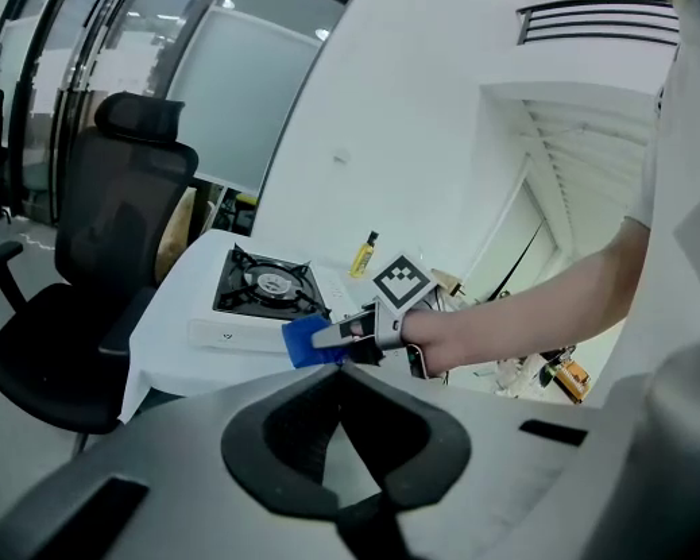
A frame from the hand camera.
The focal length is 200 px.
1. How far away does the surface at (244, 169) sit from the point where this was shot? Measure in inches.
Somewhere near 49.4 in.
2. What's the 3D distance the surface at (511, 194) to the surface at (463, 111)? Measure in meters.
About 1.206 m, straight-line.
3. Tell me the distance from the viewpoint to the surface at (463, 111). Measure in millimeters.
Approximately 1202 mm.
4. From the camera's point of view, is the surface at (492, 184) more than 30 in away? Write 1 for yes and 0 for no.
1
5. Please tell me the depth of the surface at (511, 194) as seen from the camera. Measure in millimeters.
Roughly 1873 mm.
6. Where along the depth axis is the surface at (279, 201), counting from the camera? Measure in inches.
Approximately 46.0 in.
